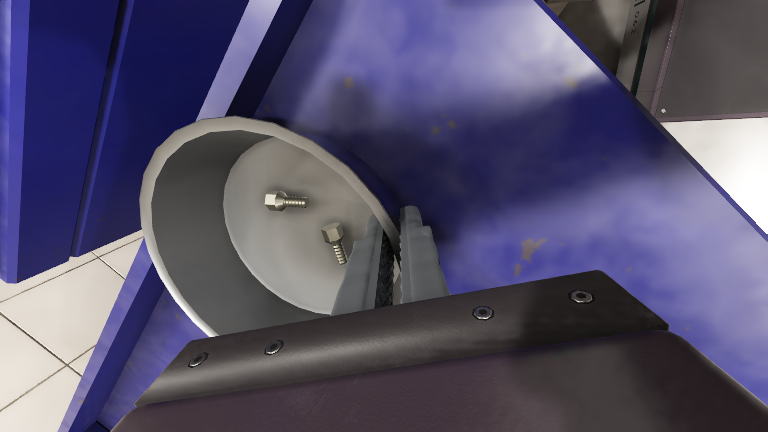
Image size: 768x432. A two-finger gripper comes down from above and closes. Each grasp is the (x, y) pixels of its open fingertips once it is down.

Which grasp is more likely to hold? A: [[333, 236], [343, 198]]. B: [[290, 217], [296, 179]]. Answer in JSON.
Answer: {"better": "B", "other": "misses"}

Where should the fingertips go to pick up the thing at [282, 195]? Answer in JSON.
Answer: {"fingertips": [[293, 176], [293, 221]]}

